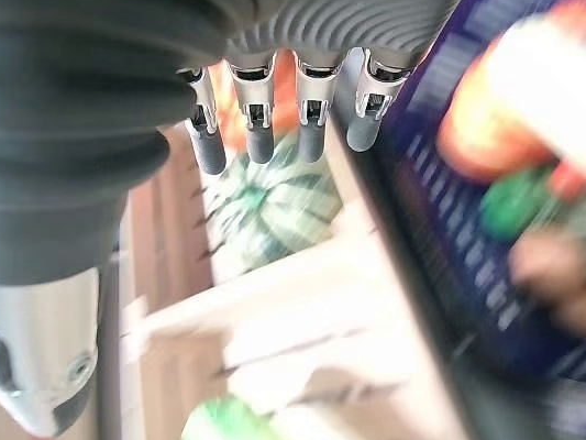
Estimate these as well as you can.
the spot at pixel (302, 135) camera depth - 0.181m
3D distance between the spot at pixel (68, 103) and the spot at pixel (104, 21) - 0.012m
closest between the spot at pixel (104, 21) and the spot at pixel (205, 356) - the spot at pixel (104, 21)
